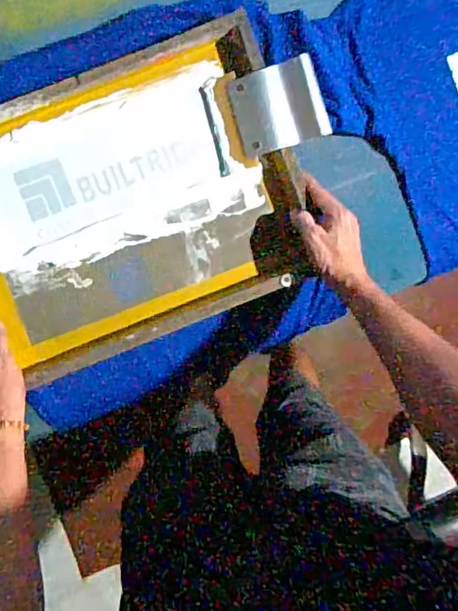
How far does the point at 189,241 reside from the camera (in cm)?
66.0

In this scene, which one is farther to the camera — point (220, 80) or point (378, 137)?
point (378, 137)

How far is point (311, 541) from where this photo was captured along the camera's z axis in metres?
0.604

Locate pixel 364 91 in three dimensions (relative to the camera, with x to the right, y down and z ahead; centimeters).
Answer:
(18.3, -29.3, 66.8)

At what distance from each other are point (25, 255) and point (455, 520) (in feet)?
1.800

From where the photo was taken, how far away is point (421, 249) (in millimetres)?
742

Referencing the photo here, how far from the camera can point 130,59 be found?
0.587m

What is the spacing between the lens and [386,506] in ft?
2.046

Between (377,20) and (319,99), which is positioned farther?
(377,20)

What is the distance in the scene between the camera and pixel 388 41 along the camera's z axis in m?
0.662

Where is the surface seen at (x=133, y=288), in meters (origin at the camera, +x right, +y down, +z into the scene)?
(-0.132, -0.025, 0.665)

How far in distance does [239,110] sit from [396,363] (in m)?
0.350

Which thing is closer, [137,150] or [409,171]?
[137,150]

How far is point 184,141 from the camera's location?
2.091 ft

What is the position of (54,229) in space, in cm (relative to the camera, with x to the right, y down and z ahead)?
(-23.6, -10.2, 63.6)

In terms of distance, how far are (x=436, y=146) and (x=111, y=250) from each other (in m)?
0.478

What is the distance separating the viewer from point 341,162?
70.1cm

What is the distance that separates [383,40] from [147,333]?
50.6 cm

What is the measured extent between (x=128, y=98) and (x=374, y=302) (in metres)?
0.398

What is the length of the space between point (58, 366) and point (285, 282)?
1.011ft

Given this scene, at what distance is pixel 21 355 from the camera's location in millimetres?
659
